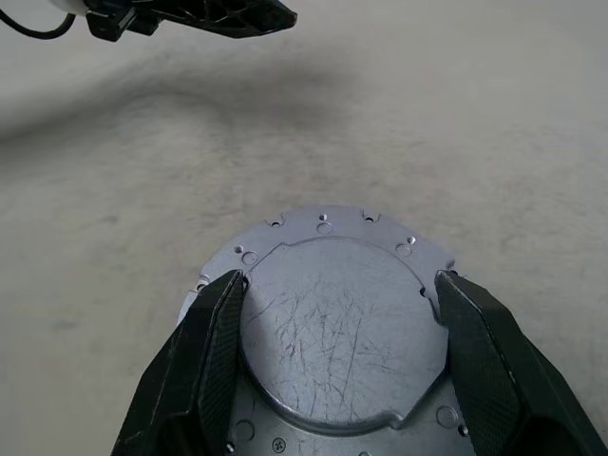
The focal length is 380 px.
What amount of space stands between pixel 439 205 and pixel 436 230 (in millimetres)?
15

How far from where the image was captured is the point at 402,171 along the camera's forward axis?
18.7 cm

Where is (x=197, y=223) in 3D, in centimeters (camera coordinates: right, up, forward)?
(-4.8, 0.2, 18.1)

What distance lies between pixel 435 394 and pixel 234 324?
0.051 meters

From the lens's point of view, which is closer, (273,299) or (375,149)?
(273,299)

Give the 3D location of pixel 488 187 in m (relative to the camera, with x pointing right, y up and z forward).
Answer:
(0.088, 0.018, 0.172)

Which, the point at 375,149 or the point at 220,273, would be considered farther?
the point at 375,149

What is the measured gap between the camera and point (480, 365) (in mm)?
76

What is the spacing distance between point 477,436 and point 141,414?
6.5 centimetres

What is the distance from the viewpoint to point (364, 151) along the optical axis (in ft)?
0.662

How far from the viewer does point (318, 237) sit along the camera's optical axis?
11.9 centimetres

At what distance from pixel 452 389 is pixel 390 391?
0.051 feet

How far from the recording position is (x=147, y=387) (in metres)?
0.067

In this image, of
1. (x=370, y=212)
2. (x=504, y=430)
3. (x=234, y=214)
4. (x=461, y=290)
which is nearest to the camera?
(x=504, y=430)

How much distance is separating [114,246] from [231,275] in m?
0.102

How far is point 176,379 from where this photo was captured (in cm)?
6.7

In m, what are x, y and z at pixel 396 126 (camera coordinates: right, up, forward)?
(0.056, 0.057, 0.213)

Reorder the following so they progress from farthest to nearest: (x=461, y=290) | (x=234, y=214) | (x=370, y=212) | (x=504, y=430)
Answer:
(x=234, y=214), (x=370, y=212), (x=461, y=290), (x=504, y=430)

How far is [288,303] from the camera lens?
0.102m

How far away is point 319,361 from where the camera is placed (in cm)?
9.1

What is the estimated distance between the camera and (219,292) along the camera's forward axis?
0.093 meters

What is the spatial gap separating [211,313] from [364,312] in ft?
0.133
